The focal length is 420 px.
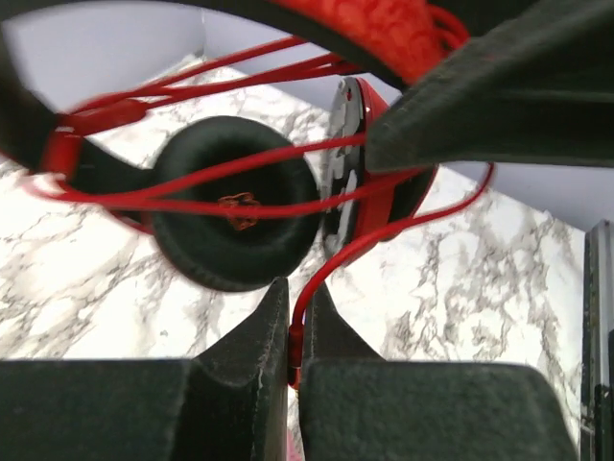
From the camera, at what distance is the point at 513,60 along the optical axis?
9.0 centimetres

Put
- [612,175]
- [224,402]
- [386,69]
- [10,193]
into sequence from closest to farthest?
[224,402] → [386,69] → [10,193] → [612,175]

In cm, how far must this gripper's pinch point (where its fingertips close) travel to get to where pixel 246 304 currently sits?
30.6

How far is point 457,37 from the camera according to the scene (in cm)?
12.0

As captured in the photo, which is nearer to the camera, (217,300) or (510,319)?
(217,300)

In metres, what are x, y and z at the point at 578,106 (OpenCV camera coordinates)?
(0.075, -0.034, 0.111)

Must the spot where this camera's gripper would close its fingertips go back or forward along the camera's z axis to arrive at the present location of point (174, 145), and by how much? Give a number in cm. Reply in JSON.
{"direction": "forward", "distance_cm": 4.9}

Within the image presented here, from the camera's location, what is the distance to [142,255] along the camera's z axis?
1.504 ft

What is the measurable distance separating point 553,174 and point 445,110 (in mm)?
638

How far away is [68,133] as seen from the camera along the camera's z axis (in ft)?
0.555

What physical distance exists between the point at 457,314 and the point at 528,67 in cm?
43.1

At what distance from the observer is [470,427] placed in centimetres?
3.1

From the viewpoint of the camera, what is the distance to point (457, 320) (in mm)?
478

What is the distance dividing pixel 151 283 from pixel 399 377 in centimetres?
44.3

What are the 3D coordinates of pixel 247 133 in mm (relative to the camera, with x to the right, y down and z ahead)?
(-29, -48, 206)

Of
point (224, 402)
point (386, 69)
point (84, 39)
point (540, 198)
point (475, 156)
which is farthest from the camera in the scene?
point (540, 198)

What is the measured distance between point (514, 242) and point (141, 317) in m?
0.496

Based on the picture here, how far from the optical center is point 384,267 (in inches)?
20.09

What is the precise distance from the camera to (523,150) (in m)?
0.115

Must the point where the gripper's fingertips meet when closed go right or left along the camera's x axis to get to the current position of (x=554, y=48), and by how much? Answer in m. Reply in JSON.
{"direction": "right", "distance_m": 0.057}

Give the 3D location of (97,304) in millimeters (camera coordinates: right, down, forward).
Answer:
(-206, 73, 413)

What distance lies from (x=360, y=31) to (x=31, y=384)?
8.2cm

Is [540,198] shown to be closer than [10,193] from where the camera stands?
No

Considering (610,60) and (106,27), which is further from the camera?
(106,27)

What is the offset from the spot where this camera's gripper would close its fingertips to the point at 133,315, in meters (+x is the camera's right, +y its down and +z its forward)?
(-0.168, 0.063, 0.264)

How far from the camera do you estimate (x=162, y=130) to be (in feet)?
1.966

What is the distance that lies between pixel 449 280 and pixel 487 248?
0.314 feet
